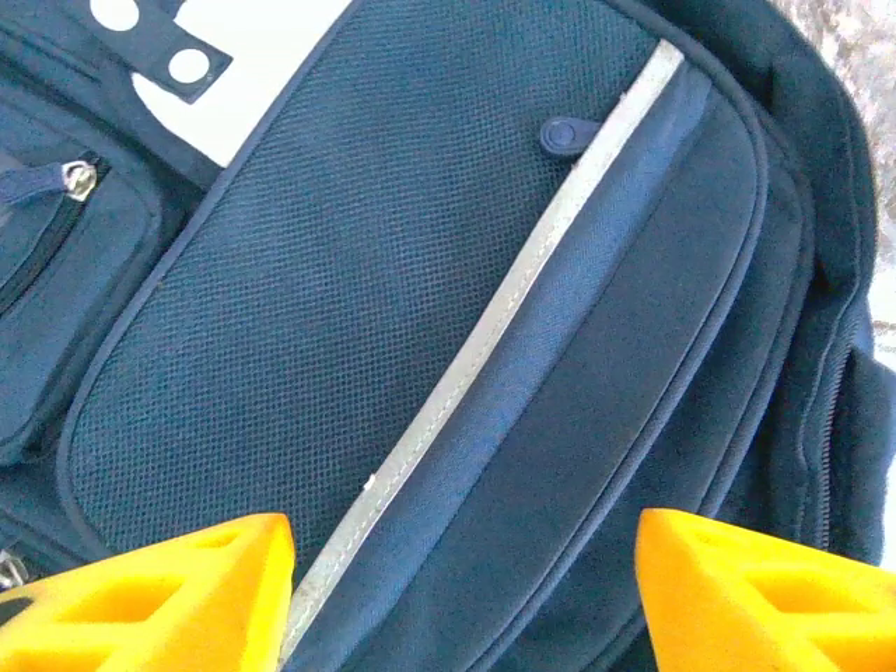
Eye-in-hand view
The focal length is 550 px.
To get to the bag located at (518, 286), must the zipper track located at (70, 210) move right or left in the picture?
Right.
With a forward move of 60 millimeters, do the fingertips end up beyond where they'd be level with the zipper track located at (70, 210)? (Y/N)
N.
If the gripper travels 200 millimeters the way it's pointing, do its fingertips stop short of the point level with the bag located at (518, 286)? (Y/N)
N.
